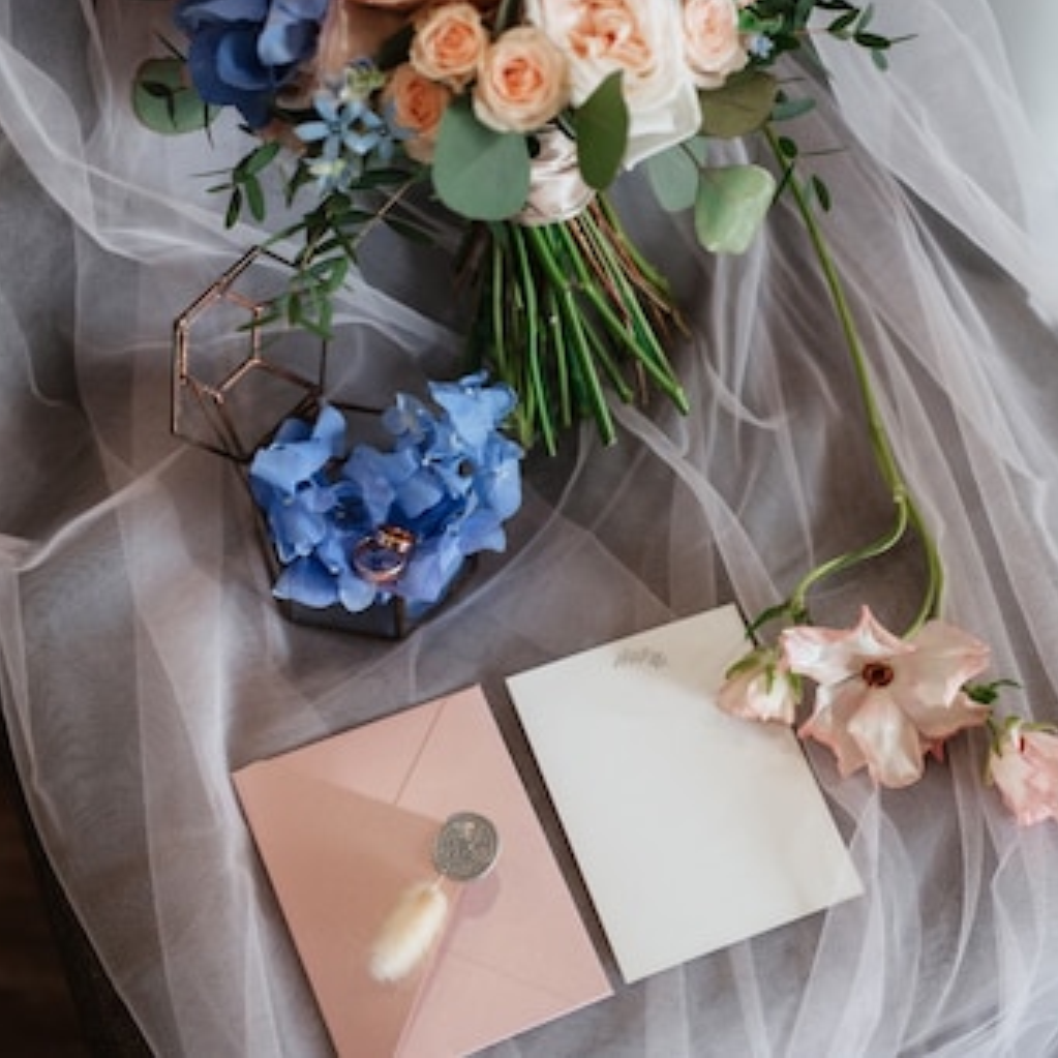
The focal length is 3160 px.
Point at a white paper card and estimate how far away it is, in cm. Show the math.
Pixel: (681, 795)
Edges: (591, 650), (764, 929)
Span in pixels = √((764 − 591)² + (929 − 650)²) = 328 px
Actual span ≈ 15.4 cm
Distance = focal length × actual span / span in pixels = 3160 × 15.4 / 328 = 148.4 cm
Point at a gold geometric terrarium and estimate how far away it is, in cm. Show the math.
Pixel: (240, 364)
Edges: (231, 457), (255, 249)
Span in pixels = √((255 − 231)² + (457 − 249)²) = 209 px
Actual span ≈ 10.5 cm
Distance = focal length × actual span / span in pixels = 3160 × 10.5 / 209 = 158.8 cm
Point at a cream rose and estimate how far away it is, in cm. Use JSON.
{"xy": [615, 26], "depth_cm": 131.3}
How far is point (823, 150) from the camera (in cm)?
158.0
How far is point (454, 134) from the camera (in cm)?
132.8
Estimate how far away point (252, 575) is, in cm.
153.9
